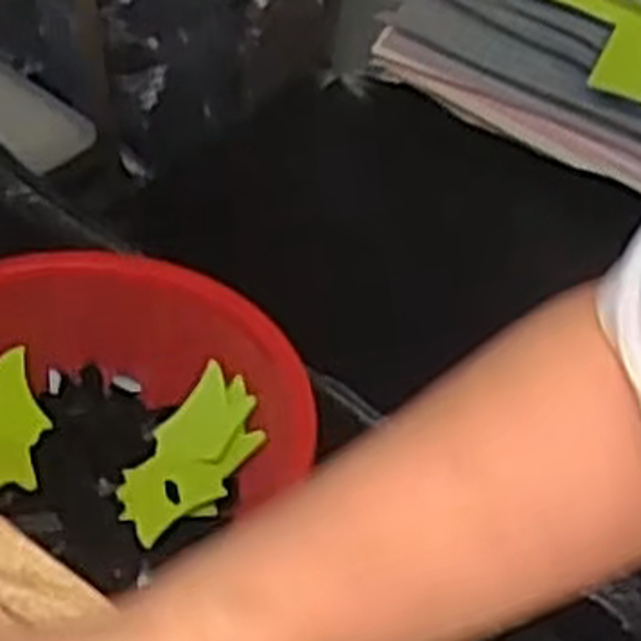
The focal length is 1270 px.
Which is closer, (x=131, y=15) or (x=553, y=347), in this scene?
(x=553, y=347)

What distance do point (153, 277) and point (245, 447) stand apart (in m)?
0.167

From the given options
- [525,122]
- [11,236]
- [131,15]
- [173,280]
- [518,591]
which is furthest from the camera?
[131,15]

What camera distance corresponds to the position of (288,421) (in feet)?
3.499

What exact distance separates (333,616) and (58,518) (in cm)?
71.8

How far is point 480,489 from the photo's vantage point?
37.2 centimetres

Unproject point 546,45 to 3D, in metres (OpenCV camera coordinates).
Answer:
(0.287, -0.349, 1.599)

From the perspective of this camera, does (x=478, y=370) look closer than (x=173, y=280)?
Yes

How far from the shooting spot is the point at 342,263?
1692 millimetres

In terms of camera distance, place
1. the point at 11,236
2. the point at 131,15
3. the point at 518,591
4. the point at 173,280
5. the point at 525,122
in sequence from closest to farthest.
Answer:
the point at 518,591
the point at 173,280
the point at 11,236
the point at 525,122
the point at 131,15

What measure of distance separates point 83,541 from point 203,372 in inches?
7.21

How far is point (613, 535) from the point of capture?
0.405 m

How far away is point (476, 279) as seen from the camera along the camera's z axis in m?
1.778

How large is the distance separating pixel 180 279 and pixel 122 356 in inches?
3.68

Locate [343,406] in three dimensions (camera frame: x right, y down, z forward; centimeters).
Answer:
(2.2, 8.0, 117.7)

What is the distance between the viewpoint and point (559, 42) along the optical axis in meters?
1.587

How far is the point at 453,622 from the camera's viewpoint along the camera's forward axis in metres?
0.383

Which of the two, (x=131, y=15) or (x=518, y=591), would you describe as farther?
(x=131, y=15)

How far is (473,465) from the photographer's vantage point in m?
0.372

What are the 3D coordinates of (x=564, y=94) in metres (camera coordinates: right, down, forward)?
(0.311, -0.288, 1.600)

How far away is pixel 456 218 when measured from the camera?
1694mm

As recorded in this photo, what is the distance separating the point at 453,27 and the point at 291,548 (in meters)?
1.427
